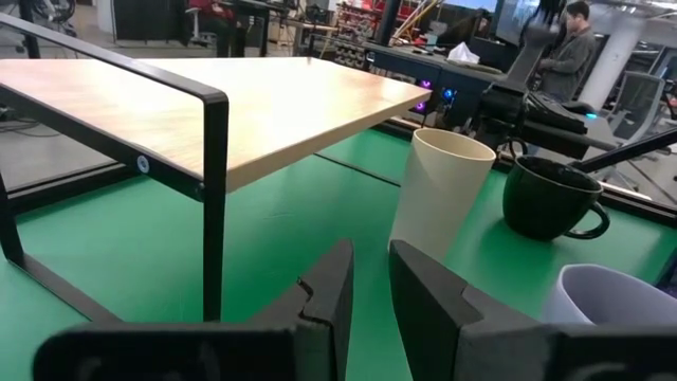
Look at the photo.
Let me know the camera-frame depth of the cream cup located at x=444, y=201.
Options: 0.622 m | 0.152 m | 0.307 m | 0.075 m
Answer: 0.307 m
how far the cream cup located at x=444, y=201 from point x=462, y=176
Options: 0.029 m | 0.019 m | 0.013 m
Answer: 0.029 m
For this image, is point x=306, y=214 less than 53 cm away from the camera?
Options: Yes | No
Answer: Yes
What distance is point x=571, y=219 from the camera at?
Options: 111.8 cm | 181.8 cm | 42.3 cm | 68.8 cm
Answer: 42.3 cm
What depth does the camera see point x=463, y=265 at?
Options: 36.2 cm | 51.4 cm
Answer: 36.2 cm
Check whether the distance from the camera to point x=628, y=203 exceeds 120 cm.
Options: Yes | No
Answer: No
